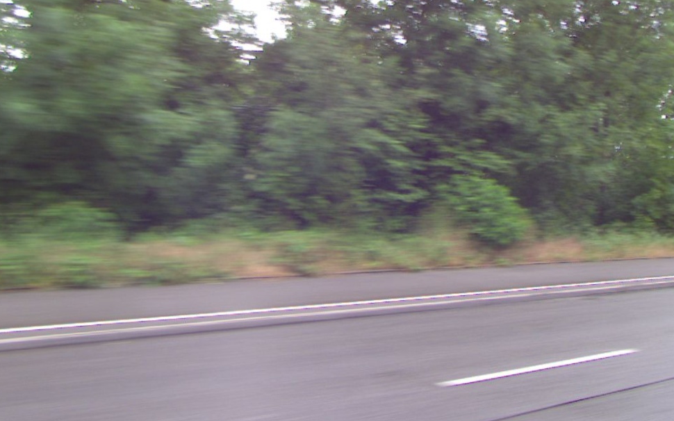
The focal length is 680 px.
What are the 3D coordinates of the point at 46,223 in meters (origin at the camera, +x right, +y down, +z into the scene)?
(-4.93, 0.21, 11.47)

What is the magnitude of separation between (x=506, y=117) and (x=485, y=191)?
8.66 ft

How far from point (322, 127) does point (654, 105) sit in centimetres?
1582

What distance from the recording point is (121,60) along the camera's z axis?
1268cm

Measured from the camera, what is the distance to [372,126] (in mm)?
17179

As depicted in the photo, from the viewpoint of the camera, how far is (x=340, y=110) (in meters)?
15.8

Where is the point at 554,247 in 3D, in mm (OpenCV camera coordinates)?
(5577, 916, 17745)

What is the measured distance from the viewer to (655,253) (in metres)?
19.5

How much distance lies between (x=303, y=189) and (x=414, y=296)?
5582mm

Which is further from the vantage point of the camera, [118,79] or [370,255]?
[370,255]

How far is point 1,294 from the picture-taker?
9.15 metres

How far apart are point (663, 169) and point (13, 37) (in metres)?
20.9

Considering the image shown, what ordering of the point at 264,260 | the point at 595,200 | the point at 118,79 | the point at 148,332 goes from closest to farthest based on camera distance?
1. the point at 148,332
2. the point at 118,79
3. the point at 264,260
4. the point at 595,200

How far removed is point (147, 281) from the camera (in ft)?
34.5

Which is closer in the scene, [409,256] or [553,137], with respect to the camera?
[409,256]

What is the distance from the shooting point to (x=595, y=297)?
11.8 meters

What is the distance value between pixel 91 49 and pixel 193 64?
165 inches

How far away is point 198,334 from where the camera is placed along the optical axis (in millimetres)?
7886

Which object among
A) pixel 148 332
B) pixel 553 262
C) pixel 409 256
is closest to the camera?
pixel 148 332

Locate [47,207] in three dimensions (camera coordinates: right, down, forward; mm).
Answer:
(-4936, -56, 11517)

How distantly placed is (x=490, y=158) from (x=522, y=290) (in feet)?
21.8

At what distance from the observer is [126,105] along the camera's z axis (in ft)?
38.0

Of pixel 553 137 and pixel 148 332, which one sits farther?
pixel 553 137
